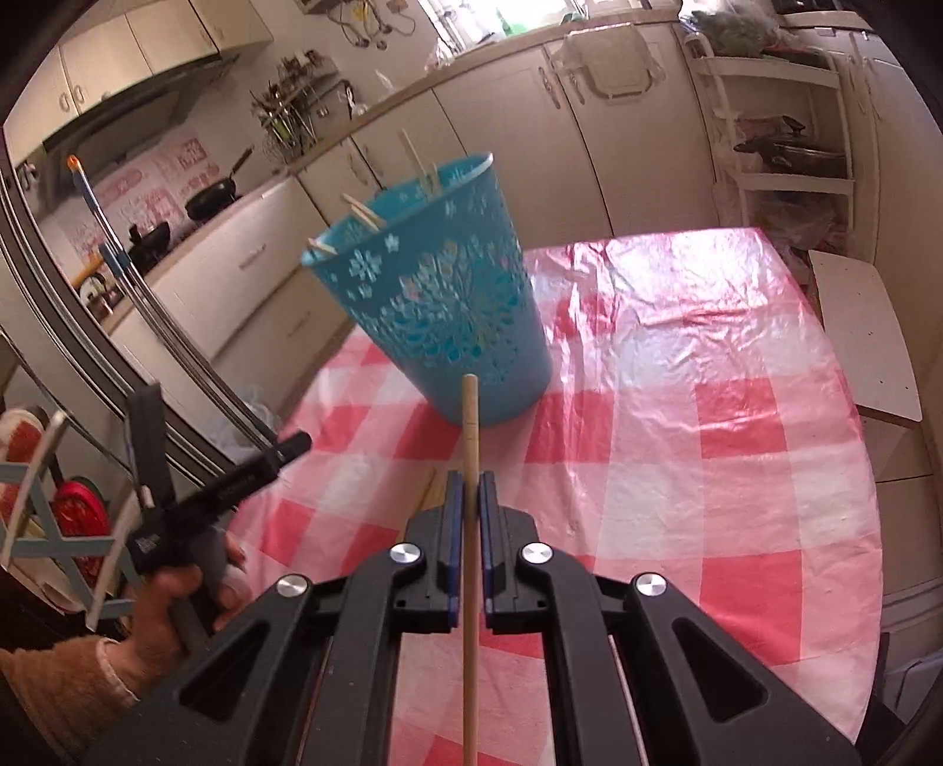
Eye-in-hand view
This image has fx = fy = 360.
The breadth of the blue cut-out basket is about 101 mm.
